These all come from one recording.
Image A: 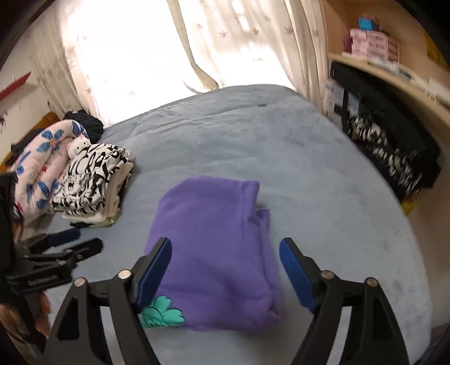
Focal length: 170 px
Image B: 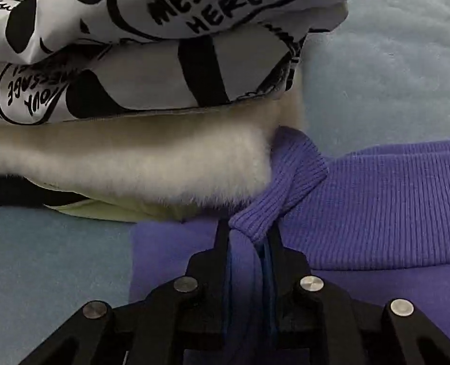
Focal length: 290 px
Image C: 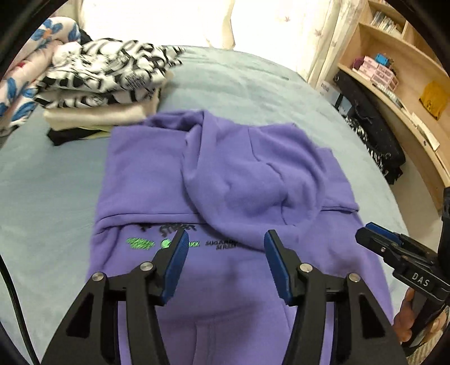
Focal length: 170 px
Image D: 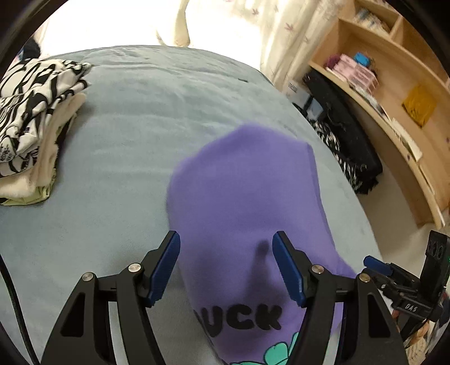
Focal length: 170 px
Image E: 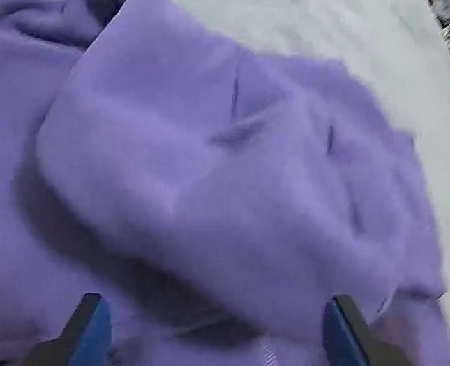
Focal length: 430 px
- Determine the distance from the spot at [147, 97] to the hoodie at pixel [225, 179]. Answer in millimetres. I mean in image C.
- 222 millimetres
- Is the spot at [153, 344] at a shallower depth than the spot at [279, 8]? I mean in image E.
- yes
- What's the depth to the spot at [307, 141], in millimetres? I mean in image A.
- 500 millimetres
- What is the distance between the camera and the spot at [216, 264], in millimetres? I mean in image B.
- 84 millimetres
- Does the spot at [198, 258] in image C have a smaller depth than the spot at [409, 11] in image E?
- yes
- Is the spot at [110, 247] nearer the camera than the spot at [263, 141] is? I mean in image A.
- yes
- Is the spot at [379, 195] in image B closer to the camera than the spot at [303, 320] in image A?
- yes
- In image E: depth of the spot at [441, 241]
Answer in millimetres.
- 445 millimetres
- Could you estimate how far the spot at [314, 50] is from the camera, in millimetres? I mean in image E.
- 424 millimetres
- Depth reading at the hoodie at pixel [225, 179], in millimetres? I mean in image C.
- 221 millimetres
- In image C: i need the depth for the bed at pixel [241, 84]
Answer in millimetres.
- 523 millimetres
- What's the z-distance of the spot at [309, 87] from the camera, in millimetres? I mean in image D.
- 889 millimetres
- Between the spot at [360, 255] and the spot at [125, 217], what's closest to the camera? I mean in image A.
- the spot at [360, 255]
